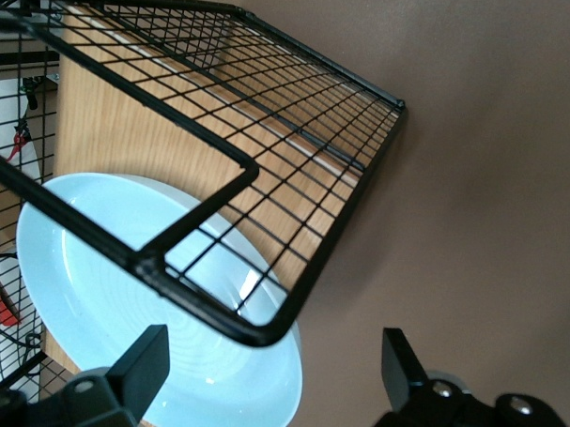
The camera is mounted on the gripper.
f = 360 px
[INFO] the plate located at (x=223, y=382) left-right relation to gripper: left
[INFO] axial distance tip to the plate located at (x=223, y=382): 5.7 centimetres
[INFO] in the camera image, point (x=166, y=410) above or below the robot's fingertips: below
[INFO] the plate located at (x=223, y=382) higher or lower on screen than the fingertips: lower
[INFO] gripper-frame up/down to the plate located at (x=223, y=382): 6.0 centimetres down
